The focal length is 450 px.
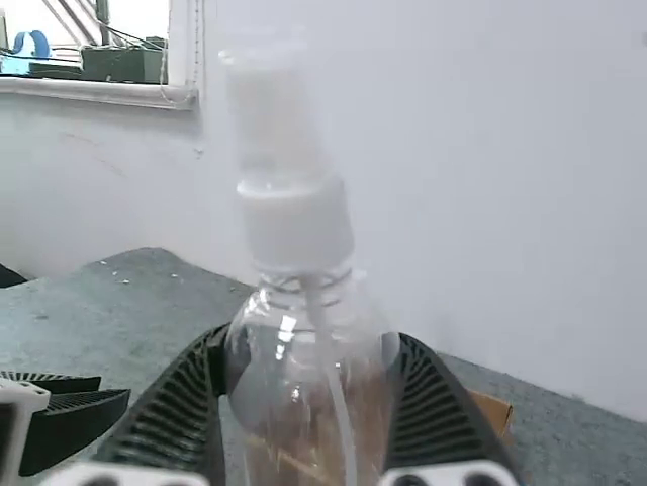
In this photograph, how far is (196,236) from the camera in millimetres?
716

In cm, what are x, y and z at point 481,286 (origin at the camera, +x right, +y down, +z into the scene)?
(15.7, 4.5, 48.3)

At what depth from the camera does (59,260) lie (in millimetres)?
976

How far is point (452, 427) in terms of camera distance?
0.09 metres

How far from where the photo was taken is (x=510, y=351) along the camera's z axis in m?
0.49

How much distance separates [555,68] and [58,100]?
82.7 cm

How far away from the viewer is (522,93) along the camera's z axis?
0.42 m

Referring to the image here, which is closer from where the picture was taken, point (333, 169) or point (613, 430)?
point (613, 430)

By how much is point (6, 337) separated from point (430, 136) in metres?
0.52

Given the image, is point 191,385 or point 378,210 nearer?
point 191,385

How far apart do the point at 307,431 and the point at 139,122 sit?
73.0 centimetres

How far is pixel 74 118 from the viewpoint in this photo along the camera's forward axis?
0.82 meters

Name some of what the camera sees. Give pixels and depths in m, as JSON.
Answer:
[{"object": "held bottle", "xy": [304, 366], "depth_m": 0.103}]

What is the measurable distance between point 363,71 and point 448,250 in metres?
0.22

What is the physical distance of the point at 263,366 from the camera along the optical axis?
0.10m

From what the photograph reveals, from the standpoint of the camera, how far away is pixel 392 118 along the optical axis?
0.49 meters

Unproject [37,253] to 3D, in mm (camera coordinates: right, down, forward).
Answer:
(-660, 22, 1022)

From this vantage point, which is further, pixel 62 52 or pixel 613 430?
pixel 62 52
